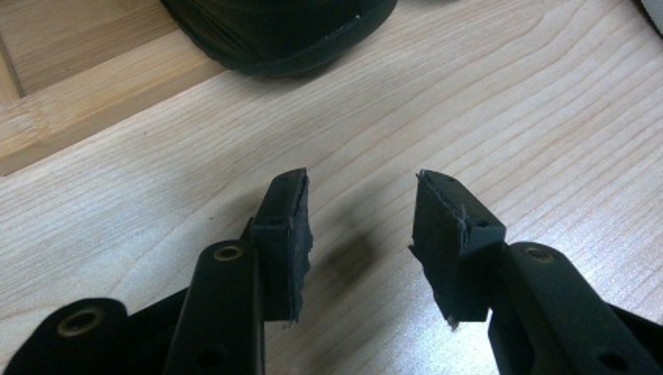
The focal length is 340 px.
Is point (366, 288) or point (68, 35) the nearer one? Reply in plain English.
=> I'd say point (366, 288).
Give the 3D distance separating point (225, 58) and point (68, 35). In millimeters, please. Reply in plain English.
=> Somewhere around 77 mm.
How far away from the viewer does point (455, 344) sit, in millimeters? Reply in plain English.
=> I'd say 116 mm.
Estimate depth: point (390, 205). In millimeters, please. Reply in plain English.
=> Estimated at 130 mm.
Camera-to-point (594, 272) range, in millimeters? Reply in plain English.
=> It's about 125 mm away.
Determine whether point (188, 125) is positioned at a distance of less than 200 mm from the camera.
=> Yes
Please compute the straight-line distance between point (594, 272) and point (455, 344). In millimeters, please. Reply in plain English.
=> I'd say 60 mm.
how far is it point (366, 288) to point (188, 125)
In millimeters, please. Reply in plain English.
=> Somewhere around 94 mm.
